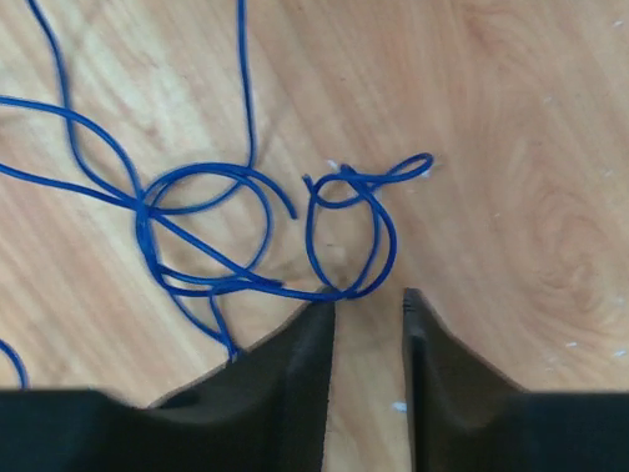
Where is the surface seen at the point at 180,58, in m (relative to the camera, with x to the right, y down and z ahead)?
(-0.035, -0.047, 0.148)

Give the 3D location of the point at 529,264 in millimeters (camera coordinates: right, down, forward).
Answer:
(64, 8, 153)

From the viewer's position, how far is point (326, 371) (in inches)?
5.09

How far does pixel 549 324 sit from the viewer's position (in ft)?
0.510

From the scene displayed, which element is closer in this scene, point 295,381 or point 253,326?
point 295,381

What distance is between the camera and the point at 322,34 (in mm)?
145

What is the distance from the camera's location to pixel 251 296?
158 mm

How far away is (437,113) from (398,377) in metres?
0.079

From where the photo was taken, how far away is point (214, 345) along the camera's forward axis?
160 millimetres

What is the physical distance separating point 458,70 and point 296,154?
0.051 m

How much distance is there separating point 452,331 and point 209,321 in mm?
71

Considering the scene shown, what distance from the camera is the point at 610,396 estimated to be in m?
0.031

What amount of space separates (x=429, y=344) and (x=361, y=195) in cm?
6.2

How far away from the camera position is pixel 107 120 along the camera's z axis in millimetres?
151

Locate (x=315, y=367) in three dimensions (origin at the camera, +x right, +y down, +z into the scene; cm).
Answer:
(0.1, 2.7, 11.3)

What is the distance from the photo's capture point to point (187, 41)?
0.147 meters

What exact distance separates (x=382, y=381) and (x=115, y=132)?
0.102 meters

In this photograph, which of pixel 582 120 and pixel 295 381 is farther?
pixel 582 120

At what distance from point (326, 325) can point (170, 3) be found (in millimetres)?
93

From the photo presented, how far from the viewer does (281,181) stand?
152 millimetres
